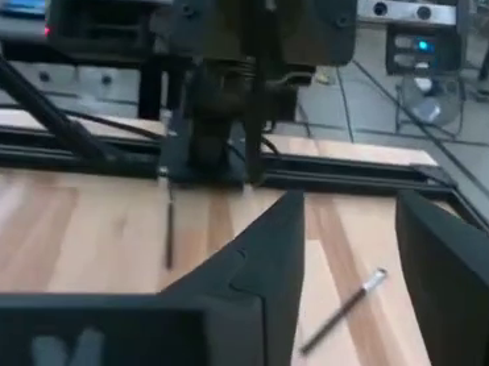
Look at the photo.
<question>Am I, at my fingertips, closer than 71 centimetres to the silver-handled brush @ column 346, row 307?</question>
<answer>yes</answer>
